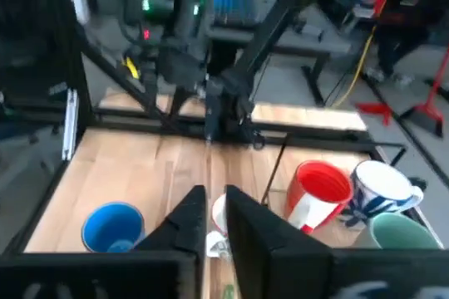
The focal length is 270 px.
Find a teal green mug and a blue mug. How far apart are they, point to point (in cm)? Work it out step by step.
Teal green mug: at (392, 232), depth ≈ 38.9 cm
Blue mug: at (385, 194), depth ≈ 40.2 cm
Difference across the image ≈ 5.3 cm
Depth difference = 40.2 - 38.9 = 1.3 cm
Straight-line distance = √(difference across the image² + depth difference²) = √(5.3² + 1.3²) = 5.5 cm
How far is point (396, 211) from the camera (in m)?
0.406
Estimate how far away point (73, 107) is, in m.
0.618
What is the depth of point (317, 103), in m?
2.432
